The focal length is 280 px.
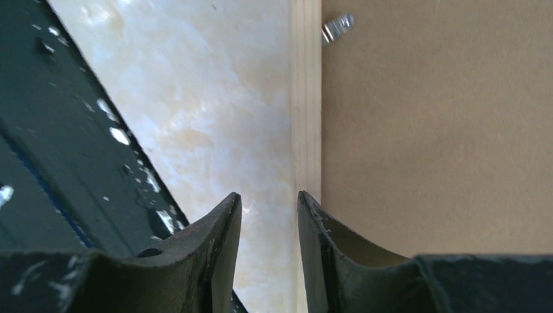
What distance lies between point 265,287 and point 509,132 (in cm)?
18.4

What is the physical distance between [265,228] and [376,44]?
5.06 inches

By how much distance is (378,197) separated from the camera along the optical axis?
0.175m

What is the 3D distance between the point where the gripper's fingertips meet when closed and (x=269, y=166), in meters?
0.030

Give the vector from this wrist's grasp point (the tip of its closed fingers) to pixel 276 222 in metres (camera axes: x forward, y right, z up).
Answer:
(0.035, 0.004, -0.021)

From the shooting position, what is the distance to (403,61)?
15.4 centimetres

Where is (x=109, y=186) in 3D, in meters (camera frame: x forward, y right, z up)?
(0.174, -0.104, -0.017)

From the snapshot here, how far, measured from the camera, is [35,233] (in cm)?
17.7

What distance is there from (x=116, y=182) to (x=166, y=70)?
7.6 centimetres

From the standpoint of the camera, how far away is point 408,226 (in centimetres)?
18.0

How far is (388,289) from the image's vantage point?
0.041m

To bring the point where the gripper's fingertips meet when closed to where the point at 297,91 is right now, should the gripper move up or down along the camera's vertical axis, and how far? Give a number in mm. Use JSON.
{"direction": "up", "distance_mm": 59}

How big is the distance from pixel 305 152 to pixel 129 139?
0.106 meters

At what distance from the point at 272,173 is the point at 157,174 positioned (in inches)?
2.81

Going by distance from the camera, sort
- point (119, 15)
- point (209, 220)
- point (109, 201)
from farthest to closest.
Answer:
point (109, 201) > point (119, 15) > point (209, 220)

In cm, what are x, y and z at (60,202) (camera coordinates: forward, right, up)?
(17.4, -13.5, -2.8)

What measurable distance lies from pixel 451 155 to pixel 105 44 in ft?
0.689

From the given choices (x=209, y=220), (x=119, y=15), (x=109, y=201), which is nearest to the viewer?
(x=209, y=220)

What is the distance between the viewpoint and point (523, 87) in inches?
6.26

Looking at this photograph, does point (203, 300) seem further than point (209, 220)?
No

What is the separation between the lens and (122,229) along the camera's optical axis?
18.1cm

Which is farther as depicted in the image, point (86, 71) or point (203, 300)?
point (86, 71)

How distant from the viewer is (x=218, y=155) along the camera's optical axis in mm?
172

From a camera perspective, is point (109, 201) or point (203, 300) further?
point (109, 201)

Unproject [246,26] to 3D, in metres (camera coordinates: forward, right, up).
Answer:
(0.154, -0.016, 0.072)

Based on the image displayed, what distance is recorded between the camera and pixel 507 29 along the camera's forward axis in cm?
15.0

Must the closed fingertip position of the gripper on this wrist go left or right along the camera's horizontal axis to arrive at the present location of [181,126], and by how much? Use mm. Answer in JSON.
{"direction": "left", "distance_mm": 53}
